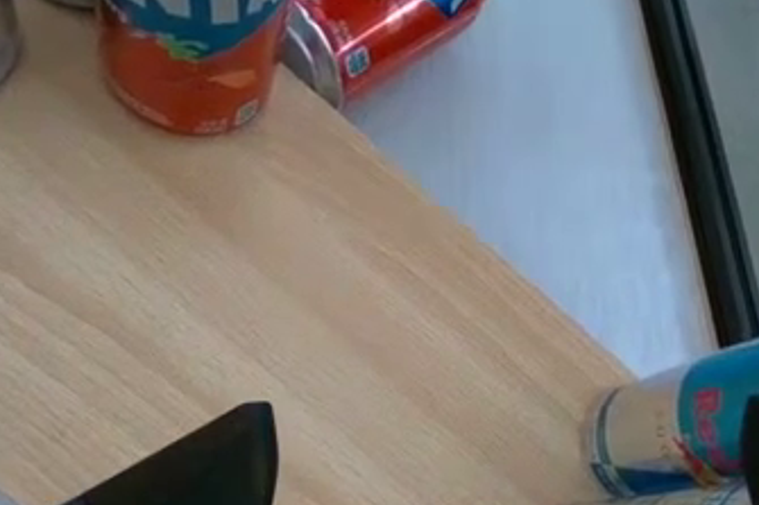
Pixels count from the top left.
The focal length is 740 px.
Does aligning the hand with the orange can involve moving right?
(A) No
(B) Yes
A
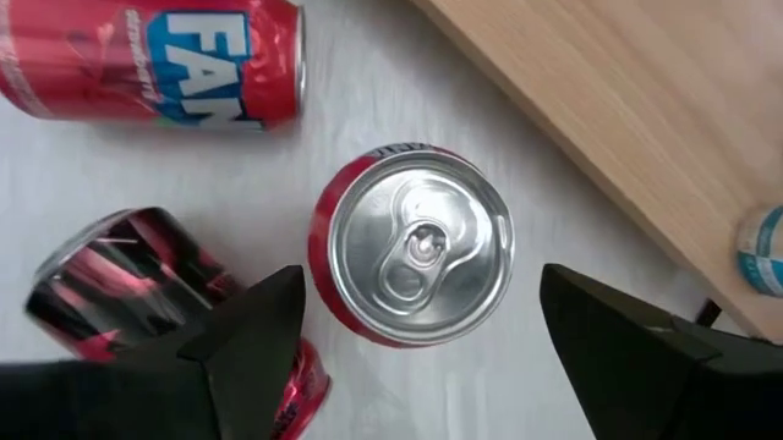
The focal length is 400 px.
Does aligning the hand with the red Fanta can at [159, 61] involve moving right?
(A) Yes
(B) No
B
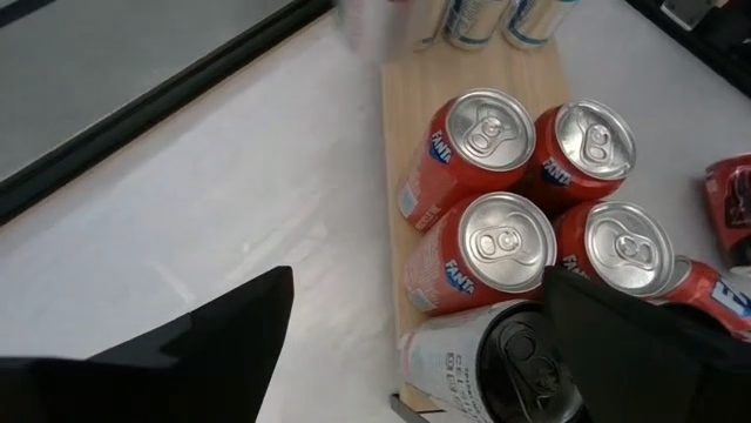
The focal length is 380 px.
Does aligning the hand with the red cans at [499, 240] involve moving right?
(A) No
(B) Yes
B
